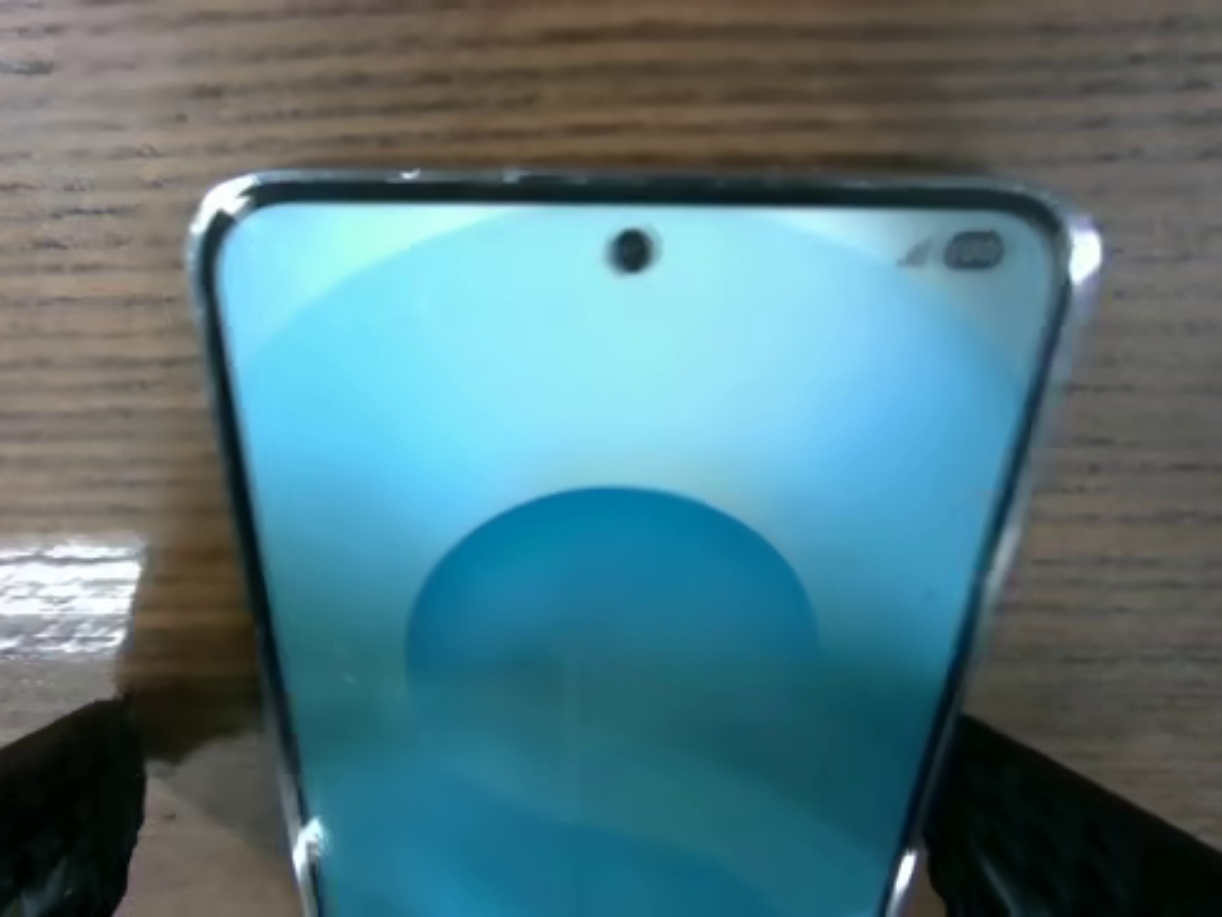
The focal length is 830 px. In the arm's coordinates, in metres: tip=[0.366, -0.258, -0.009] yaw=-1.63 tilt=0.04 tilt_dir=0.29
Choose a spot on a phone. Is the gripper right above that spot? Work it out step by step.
Phone: pixel (630, 411)
Spot straight below the gripper: (535, 753)
Offset right in the image ≈ 0.008 m
Offset up in the image ≈ 0.044 m
Image right, in the arm's axes = (cos(yaw), sin(yaw)) = (cos(-1.63), sin(-1.63)) = (-0.059, -0.998)
Image up, in the arm's axes = (-sin(yaw), cos(yaw)) = (0.998, -0.059)
Move = offset right · image right + offset up · image up = 0.008 · (-0.059, -0.998) + 0.044 · (0.998, -0.059) = (0.043, -0.011) m
Goal = tip + move = (0.366, -0.258) + (0.043, -0.011) = (0.409, -0.269) m
Distance to move = √(0.043² + (-0.011)²) = 0.044 m
Lined up (within 0.02 m)? 0.044 ≥ 0.02, so no
